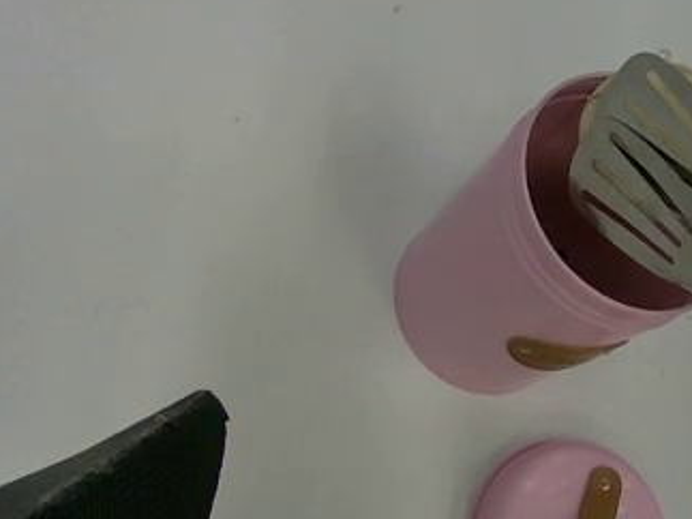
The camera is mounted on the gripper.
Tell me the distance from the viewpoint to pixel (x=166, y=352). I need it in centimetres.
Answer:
Approximately 41.4 cm.
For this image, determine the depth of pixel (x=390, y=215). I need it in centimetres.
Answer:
Approximately 47.0 cm.
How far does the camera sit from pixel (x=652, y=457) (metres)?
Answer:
Approximately 0.459 m.
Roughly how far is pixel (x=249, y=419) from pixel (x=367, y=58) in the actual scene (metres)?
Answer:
Approximately 0.222 m.
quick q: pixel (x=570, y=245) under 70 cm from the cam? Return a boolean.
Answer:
True
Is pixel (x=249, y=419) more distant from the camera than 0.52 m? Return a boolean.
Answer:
False
